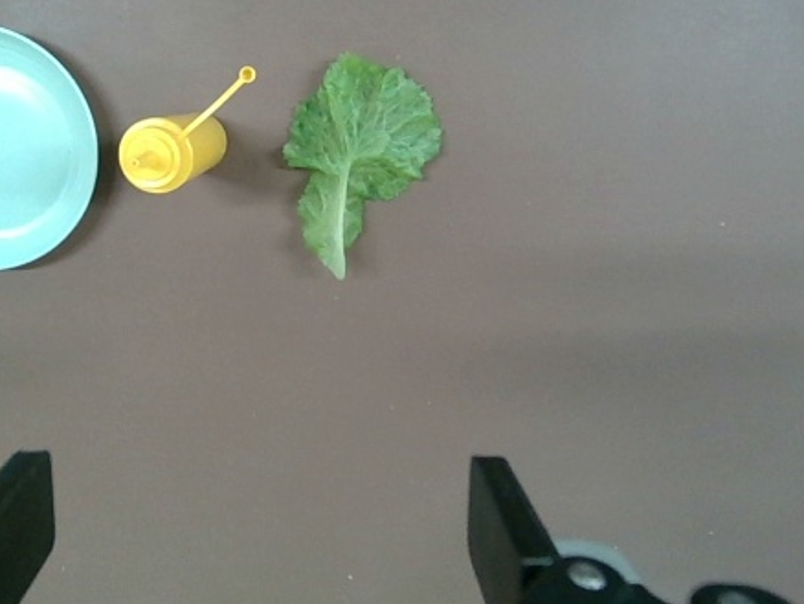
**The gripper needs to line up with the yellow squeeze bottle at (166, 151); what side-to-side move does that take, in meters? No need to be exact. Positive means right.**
-0.08

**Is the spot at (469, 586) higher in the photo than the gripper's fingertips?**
no

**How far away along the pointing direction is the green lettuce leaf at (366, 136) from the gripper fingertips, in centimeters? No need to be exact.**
41

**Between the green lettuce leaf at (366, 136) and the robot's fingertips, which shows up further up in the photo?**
the green lettuce leaf at (366, 136)

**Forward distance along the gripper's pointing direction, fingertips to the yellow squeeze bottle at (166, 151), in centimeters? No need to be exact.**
28

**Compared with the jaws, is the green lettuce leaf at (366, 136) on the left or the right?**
right

